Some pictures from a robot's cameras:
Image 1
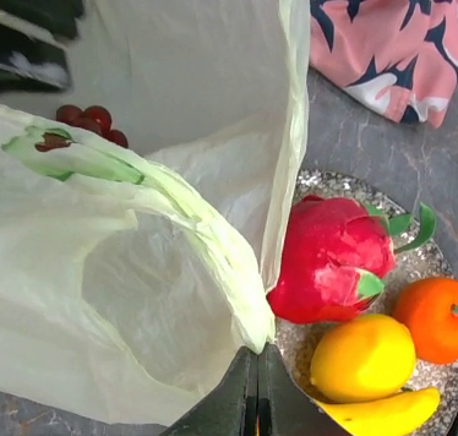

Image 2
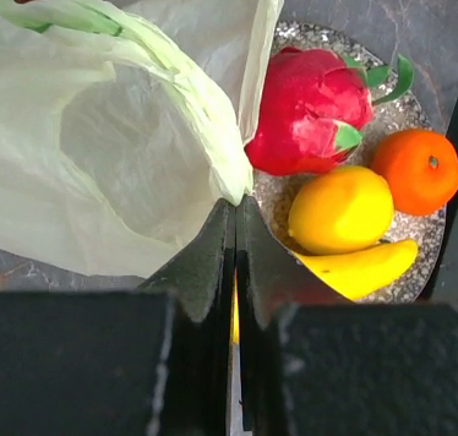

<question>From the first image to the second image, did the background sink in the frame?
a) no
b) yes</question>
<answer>a)</answer>
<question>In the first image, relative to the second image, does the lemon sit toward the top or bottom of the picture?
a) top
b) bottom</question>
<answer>b)</answer>
